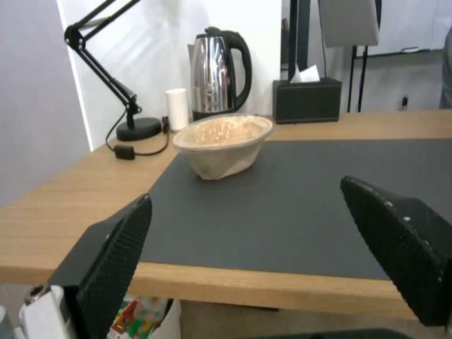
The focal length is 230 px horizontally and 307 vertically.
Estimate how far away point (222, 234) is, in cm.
29.3
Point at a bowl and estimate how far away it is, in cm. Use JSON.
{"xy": [233, 152], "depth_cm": 39.4}
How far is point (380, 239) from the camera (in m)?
0.09
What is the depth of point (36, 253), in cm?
28.7
